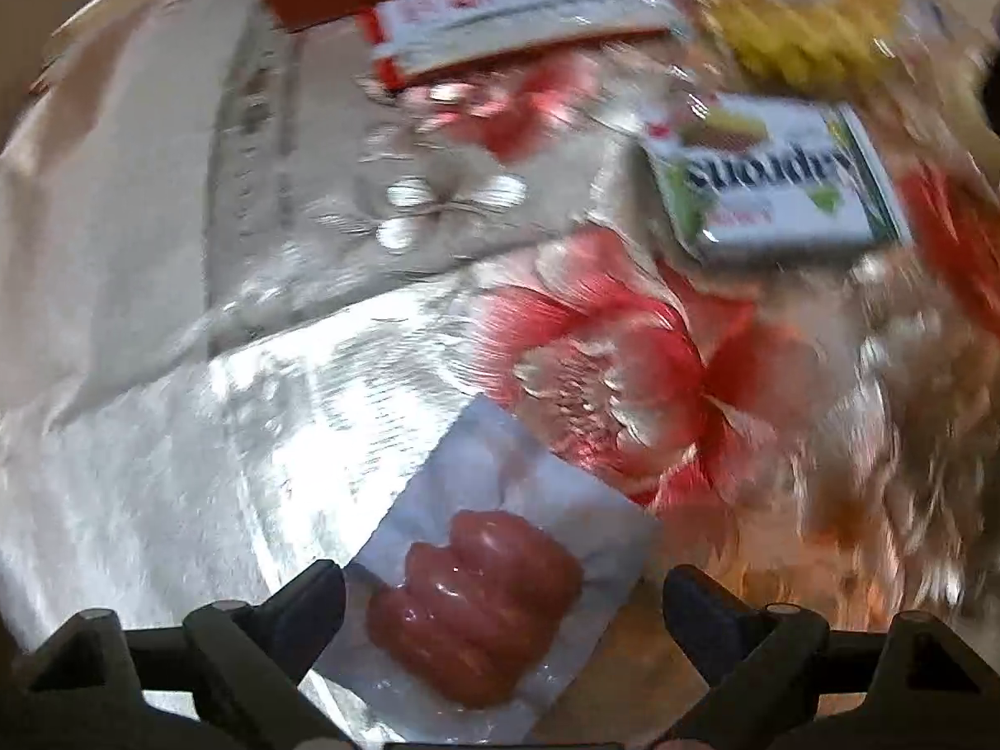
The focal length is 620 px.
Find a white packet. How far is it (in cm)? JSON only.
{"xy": [486, 465], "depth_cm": 16.7}
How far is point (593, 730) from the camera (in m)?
0.16
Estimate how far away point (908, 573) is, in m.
0.16
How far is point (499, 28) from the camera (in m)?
0.20
